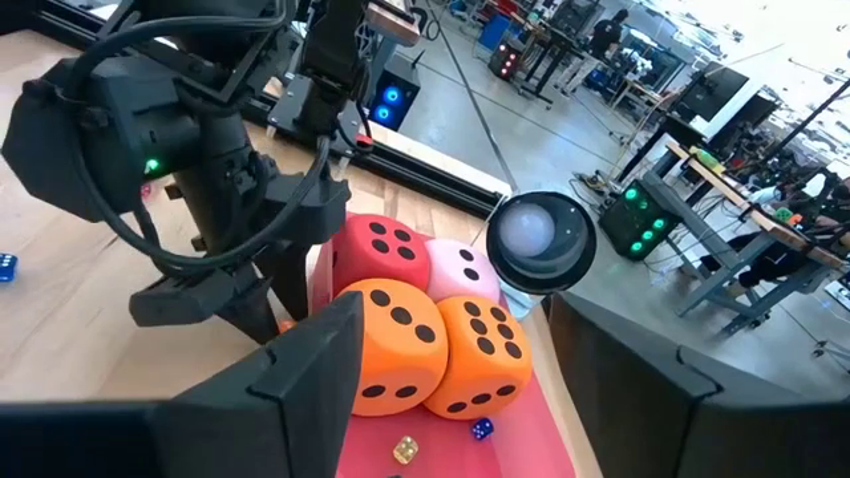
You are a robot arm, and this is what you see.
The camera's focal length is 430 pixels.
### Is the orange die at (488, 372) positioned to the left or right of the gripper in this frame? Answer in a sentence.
Relative to the gripper, the orange die at (488, 372) is on the right.

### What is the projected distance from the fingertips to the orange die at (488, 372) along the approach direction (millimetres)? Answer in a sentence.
Projected onto the approach axis, the distance from the fingertips to the orange die at (488, 372) comes to 182 millimetres.

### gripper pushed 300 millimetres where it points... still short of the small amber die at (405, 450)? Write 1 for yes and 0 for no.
0

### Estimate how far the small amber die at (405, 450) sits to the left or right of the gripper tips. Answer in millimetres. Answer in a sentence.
The side-to-side move that centers the gripper on the small amber die at (405, 450) is 23 millimetres to the left.

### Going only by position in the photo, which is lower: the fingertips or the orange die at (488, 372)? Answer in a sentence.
The orange die at (488, 372) is lower in the photo.

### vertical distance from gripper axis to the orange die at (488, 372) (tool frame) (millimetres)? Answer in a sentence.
The up/down move of the end effector in its own frame that lines it up with the orange die at (488, 372) is 160 millimetres down.

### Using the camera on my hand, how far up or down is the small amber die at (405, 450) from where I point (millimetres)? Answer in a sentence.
According to the wrist camera, the small amber die at (405, 450) sits relative to the claw's center line at 212 millimetres down.

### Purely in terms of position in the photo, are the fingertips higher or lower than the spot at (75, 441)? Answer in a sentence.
In the photo, the fingertips appear higher than the spot at (75, 441).

